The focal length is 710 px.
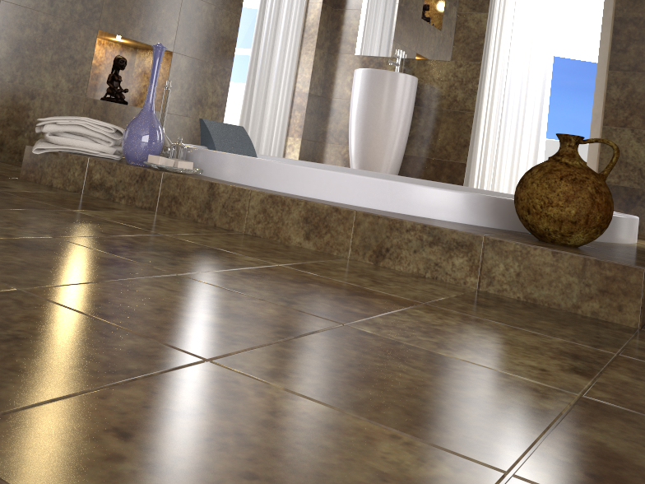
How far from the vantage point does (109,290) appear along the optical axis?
1.08 metres

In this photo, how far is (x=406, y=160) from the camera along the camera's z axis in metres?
5.22

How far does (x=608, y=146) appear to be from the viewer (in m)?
4.57

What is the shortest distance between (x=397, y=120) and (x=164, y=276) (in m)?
3.81

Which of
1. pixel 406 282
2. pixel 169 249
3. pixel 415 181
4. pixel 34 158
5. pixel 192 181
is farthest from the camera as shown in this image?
pixel 415 181

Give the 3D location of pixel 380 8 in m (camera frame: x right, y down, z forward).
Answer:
(0.46, -1.76, 5.26)

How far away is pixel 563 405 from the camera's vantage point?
0.92m

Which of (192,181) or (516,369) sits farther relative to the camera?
(192,181)

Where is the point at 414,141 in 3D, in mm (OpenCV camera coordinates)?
(669, -723, 5188)

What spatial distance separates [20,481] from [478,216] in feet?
5.48

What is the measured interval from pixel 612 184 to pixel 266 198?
3245mm

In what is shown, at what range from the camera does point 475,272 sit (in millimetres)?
1726

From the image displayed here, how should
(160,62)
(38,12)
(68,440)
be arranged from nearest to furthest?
(68,440) → (160,62) → (38,12)

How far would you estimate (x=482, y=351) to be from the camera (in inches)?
44.3

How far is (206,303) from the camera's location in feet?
3.66

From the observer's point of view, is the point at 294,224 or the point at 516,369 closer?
the point at 516,369

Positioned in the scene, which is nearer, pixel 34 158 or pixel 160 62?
pixel 160 62

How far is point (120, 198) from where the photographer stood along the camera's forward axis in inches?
89.2

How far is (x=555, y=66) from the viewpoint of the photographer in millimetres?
19205

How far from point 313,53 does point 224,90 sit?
1143 millimetres

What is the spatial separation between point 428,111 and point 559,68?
616 inches

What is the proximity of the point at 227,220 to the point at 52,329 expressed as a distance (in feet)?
4.01

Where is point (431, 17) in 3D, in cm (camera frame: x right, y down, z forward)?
(81, -162, 507)
